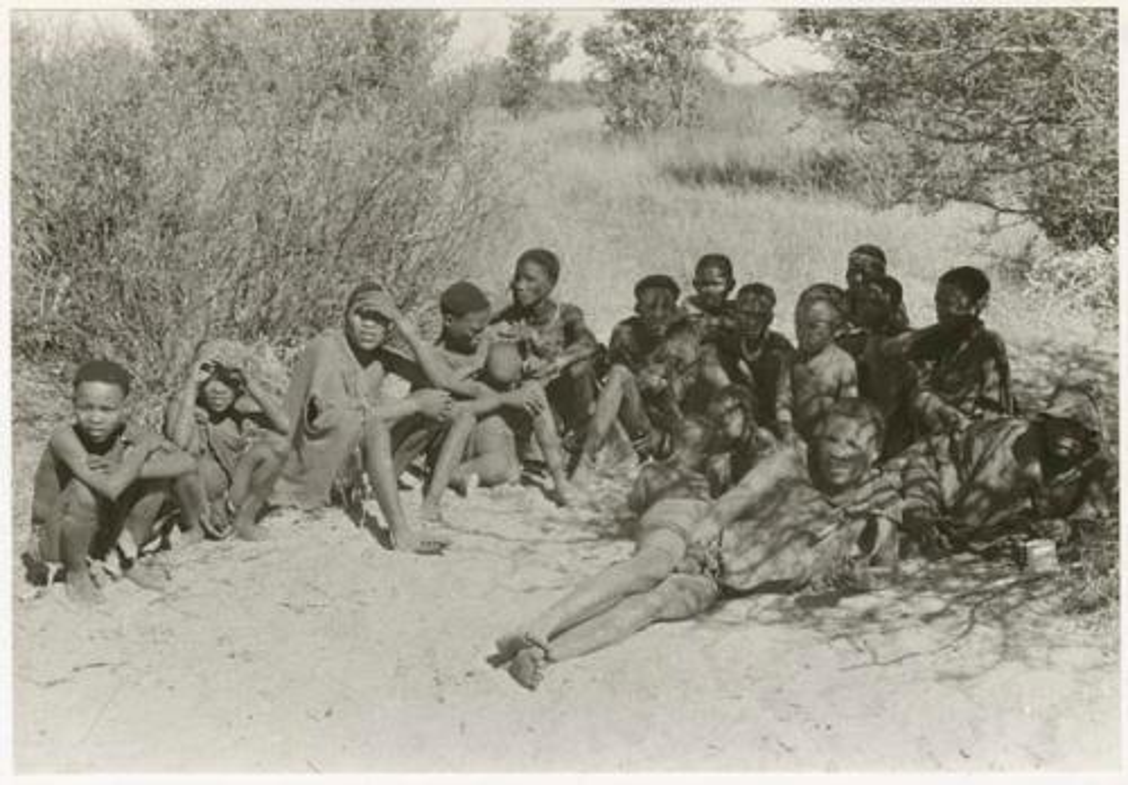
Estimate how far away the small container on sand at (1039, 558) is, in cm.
466.8
